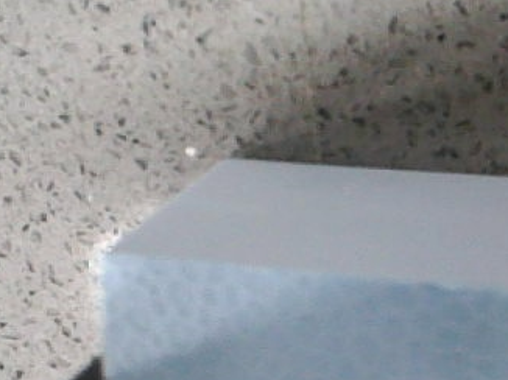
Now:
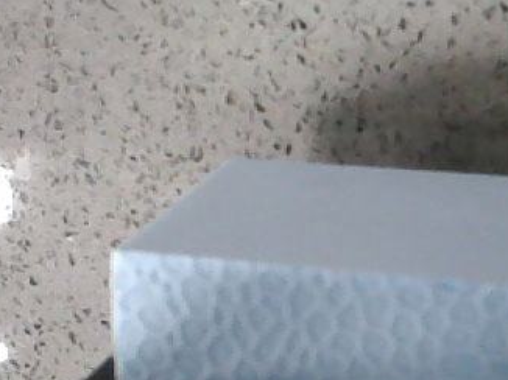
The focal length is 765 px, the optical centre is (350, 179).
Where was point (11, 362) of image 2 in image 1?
out of view
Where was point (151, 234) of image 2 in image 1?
moved
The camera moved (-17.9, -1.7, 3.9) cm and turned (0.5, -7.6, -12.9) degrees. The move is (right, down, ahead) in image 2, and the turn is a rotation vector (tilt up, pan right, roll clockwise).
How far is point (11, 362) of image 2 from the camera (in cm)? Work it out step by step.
In image 1: out of view, so can't triangulate
Estimated depth ≈ 21.1 cm
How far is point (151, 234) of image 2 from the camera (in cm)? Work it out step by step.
In image 1: it moved, so can't triangulate
Estimated depth ≈ 10.3 cm
